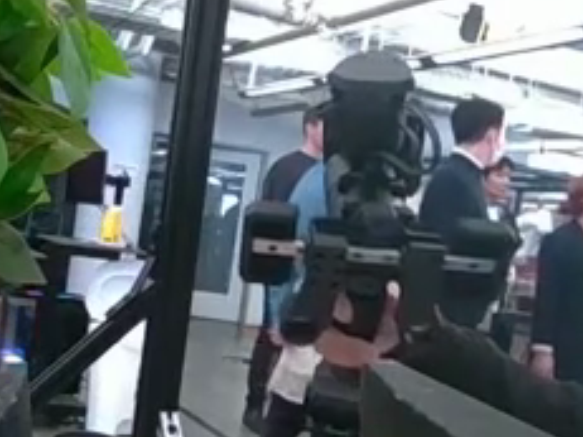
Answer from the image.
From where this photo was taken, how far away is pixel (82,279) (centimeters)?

342.3 cm, roughly.

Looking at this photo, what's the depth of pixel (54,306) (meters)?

It's roughly 3.384 m from the lens.

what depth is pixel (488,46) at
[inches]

Estimated at 191.6 in.

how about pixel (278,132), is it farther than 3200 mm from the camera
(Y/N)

Y.

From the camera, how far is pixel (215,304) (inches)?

Looks like 167.8 in.

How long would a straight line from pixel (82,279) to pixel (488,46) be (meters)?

Looks like 2.707 m.

